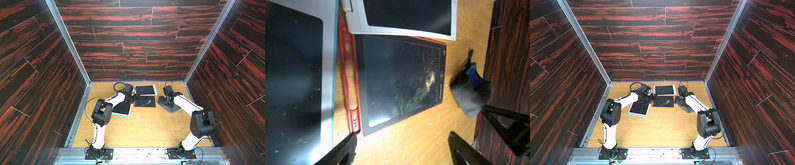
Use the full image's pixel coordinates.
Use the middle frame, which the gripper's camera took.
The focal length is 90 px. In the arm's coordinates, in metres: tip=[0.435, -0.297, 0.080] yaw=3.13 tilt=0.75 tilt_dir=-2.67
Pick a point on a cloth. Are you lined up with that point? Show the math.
Cloth: pixel (473, 97)
Where the gripper would land, going straight down: (375, 113)
Offset right in the picture ≈ 0.270 m
Offset up in the picture ≈ -0.013 m (measured parallel to the ground, though from here the point appears above the landing spot)
Picture right, in the arm's axes = (cos(yaw), sin(yaw)) = (cos(3.13), sin(3.13)) = (-1.000, 0.012)
Picture up, in the arm's axes = (-sin(yaw), cos(yaw)) = (-0.012, -1.000)
Move = offset right · picture right + offset up · picture up = 0.270 · (-1.000, 0.012) + (-0.013) · (-0.012, -1.000) = (-0.270, 0.016) m
New position = tip + move = (0.435, -0.297) + (-0.270, 0.016) = (0.165, -0.281) m
Distance to move = √((-0.270)² + 0.016²) = 0.270 m
Lined up (within 0.02 m)? 0.270 ≥ 0.02, so no
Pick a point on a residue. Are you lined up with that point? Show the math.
Residue: pixel (428, 81)
Where the gripper would land, going straight down: (375, 113)
Offset right in the picture ≈ 0.126 m
Offset up in the picture ≈ 0.036 m
Picture right, in the arm's axes = (cos(yaw), sin(yaw)) = (cos(3.13), sin(3.13)) = (-1.000, 0.012)
Picture up, in the arm's axes = (-sin(yaw), cos(yaw)) = (-0.012, -1.000)
Move = offset right · picture right + offset up · picture up = 0.126 · (-1.000, 0.012) + 0.036 · (-0.012, -1.000) = (-0.126, -0.034) m
New position = tip + move = (0.435, -0.297) + (-0.126, -0.034) = (0.309, -0.331) m
Distance to move = √((-0.126)² + (-0.034)²) = 0.131 m
Lined up (within 0.02 m)? 0.131 ≥ 0.02, so no
